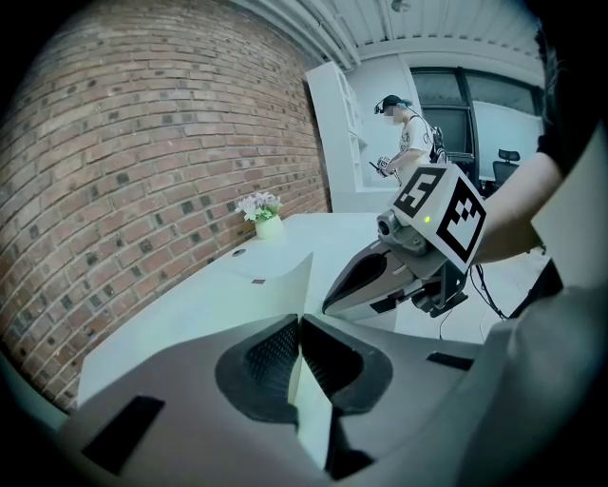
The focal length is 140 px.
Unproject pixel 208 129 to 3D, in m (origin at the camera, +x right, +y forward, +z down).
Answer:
(-0.377, 0.435, -0.473)

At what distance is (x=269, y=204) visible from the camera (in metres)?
0.59

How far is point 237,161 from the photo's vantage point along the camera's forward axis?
57.5cm

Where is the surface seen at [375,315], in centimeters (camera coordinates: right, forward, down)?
(7.9, 13.0, 7.4)

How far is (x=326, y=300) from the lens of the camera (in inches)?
6.44

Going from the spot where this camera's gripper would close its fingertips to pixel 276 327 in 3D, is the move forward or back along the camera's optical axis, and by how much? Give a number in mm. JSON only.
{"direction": "back", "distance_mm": 26}

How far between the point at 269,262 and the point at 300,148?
0.93 meters

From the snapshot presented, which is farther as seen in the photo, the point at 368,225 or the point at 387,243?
the point at 368,225

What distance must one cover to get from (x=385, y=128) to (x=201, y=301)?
2.44 metres

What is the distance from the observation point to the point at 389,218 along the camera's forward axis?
13.2 centimetres

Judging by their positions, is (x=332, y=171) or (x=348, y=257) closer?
(x=348, y=257)

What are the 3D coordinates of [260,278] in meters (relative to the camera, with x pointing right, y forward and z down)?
(-0.105, 0.369, 0.091)

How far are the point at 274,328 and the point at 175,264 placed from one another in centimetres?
54.9

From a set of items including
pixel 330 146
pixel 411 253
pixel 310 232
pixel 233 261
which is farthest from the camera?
pixel 330 146

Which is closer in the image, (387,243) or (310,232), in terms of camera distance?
(387,243)

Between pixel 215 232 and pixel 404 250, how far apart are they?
0.62m

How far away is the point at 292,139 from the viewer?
2.823 feet

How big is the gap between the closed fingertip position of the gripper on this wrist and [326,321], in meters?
0.02

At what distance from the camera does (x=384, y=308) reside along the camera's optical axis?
0.402ft

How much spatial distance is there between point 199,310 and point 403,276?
1.342ft

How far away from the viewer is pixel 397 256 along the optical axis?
0.12 meters

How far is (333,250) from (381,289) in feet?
0.99

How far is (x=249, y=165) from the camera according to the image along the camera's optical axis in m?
0.63

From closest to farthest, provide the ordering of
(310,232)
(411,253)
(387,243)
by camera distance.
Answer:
(411,253), (387,243), (310,232)

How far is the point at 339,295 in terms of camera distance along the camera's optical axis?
0.15m

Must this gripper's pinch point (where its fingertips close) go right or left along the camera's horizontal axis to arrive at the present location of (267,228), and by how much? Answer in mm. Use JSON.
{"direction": "left", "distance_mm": 146}

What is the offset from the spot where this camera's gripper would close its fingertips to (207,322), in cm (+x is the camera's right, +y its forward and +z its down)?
(-20.7, 14.5, 11.6)
